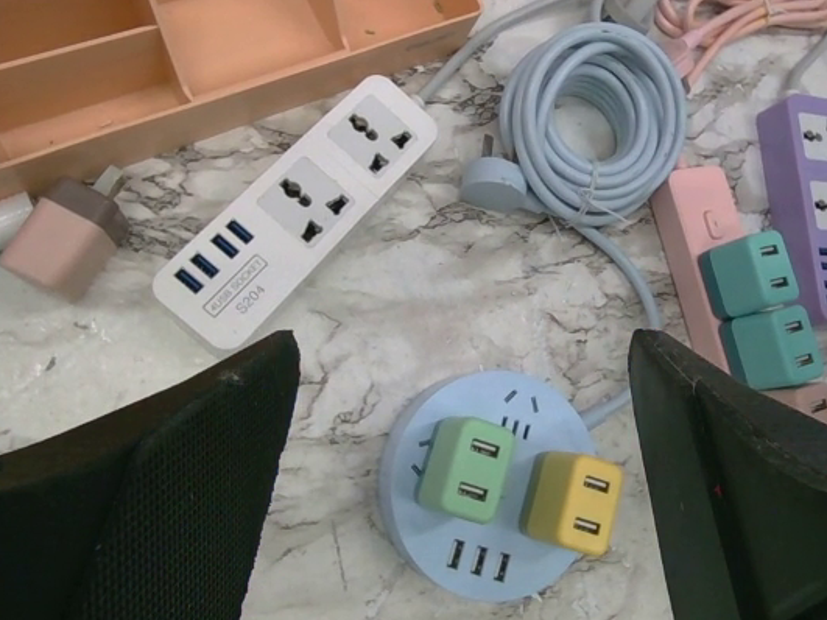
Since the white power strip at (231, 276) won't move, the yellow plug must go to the left in the image to meet it.
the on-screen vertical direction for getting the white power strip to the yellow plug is down
